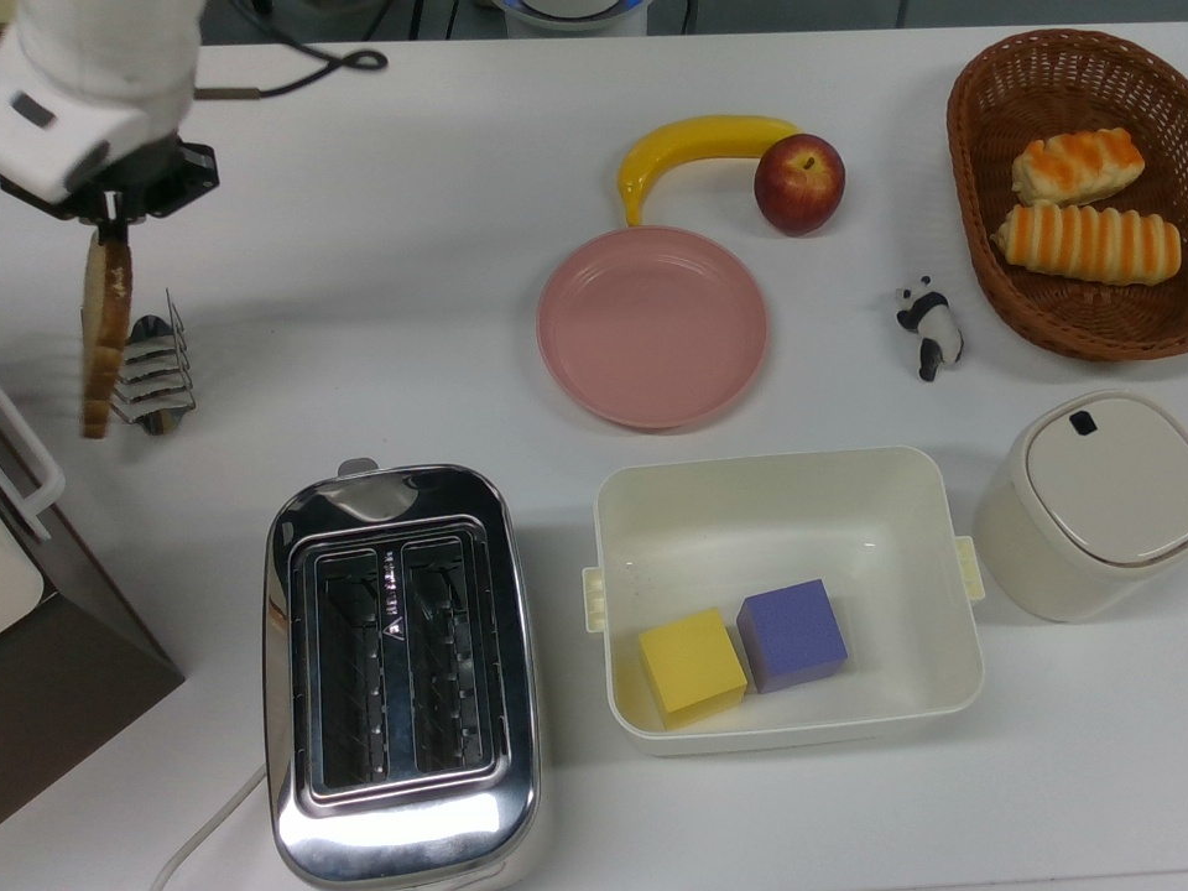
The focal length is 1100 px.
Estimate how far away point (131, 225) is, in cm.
76.2
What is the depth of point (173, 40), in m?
0.550
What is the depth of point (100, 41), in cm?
52.7
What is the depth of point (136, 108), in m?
0.581
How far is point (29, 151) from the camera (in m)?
0.563
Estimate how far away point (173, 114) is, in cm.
60.9
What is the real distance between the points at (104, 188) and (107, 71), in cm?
17.1
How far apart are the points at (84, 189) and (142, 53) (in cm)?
17.3
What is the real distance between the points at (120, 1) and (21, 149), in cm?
11.0
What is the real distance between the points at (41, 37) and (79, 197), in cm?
19.9
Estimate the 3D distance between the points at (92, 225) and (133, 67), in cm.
23.2
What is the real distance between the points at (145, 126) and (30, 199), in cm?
15.3
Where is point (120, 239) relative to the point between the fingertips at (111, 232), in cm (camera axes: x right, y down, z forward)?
1.0, 0.7, -0.7
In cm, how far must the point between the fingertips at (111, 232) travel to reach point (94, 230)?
2.0
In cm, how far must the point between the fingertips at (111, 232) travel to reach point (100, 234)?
2.2
